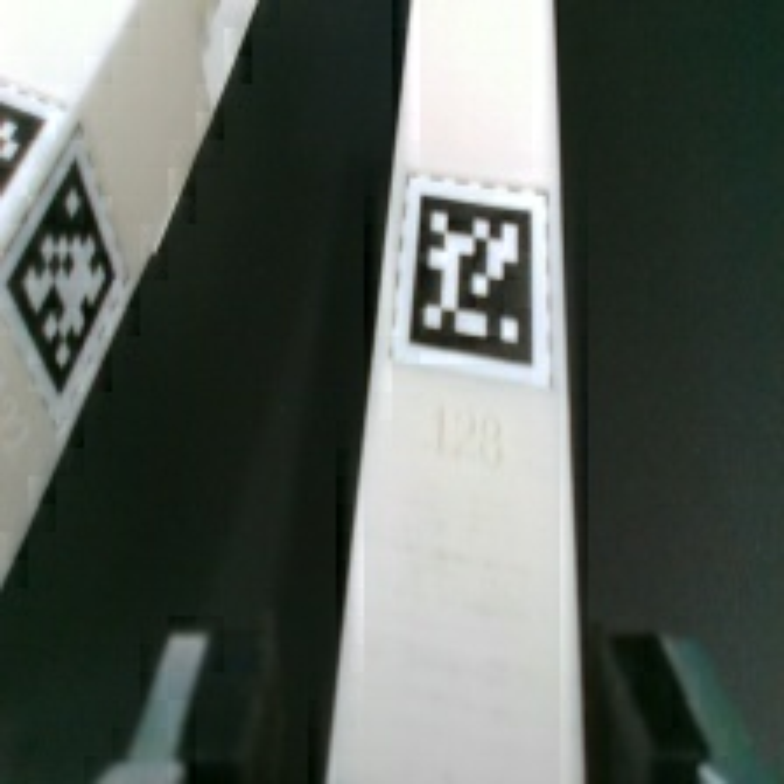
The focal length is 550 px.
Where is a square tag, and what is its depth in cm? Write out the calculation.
Pixel: (470, 281)
Endpoints: (399, 273), (548, 286)
Span in the image = sqrt((548 - 399)**2 + (286 - 273)**2) = 150 px
Actual span ~ 2.5 cm
Distance from the camera = focal length * actual span / span in the image = 550 * 2.5 / 150 = 9.2 cm
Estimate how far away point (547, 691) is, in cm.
7.0
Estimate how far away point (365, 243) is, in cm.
13.9
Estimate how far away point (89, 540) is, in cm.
11.0
